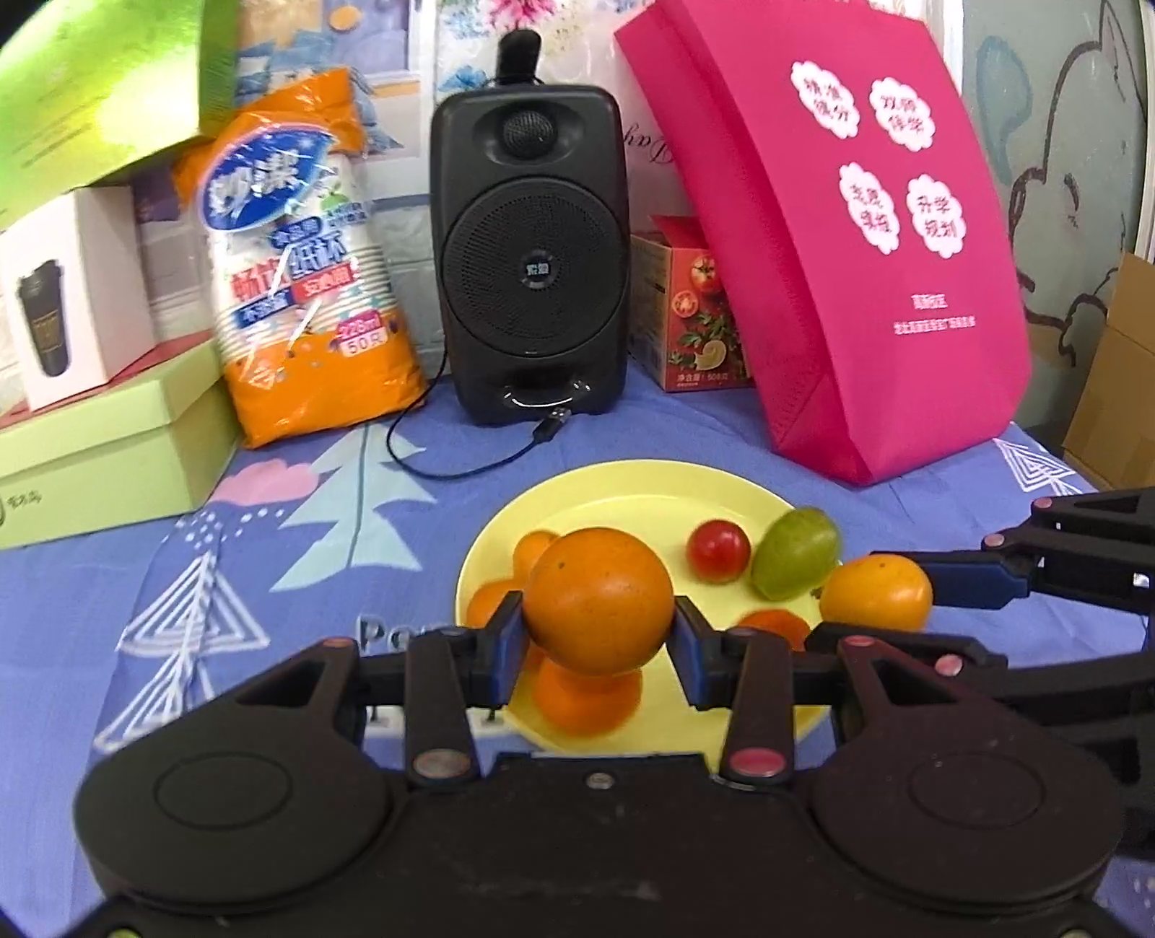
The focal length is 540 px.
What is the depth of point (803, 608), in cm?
24.5
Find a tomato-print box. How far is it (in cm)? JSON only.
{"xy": [690, 311], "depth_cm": 37.8}
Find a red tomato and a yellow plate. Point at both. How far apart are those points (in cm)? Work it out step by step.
Red tomato: at (719, 549), depth ≈ 25.0 cm
Yellow plate: at (621, 491), depth ≈ 30.8 cm
Offset in the image plane ≈ 5.1 cm
Depth offset = 30.8 - 25.0 = 5.8 cm
Total distance = √(offset in the image plane² + depth offset²) = √(5.1² + 5.8²) = 7.7 cm
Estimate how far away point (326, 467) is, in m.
0.329
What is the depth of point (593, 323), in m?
0.347
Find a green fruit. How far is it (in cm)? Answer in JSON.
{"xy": [795, 553], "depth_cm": 23.7}
